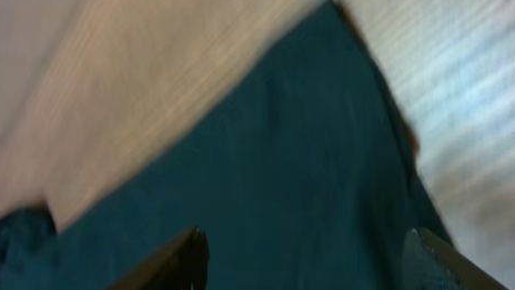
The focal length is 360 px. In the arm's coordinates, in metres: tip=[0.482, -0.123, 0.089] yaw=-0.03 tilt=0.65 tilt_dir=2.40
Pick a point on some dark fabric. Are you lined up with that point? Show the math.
Dark fabric: pixel (289, 177)
Going straight down, the gripper lands at: (401, 182)
Offset right in the picture ≈ -0.067 m
Offset up in the picture ≈ -0.005 m
Picture right, in the arm's axes = (cos(yaw), sin(yaw)) = (cos(-0.03), sin(-0.03)) = (1.000, -0.030)
Picture up, in the arm's axes = (-sin(yaw), cos(yaw)) = (0.030, 1.000)
Move = offset right * picture right + offset up * picture up = -0.067 * (1.000, -0.030) + (-0.005) * (0.030, 1.000) = (-0.067, -0.003) m
Goal = tip + move = (0.482, -0.123) + (-0.067, -0.003) = (0.415, -0.126) m
Length of the move = sqrt((-0.067)^2 + (-0.003)^2) = 0.067 m
Lined up (within 0.02 m)? 0.067 >= 0.02, so no
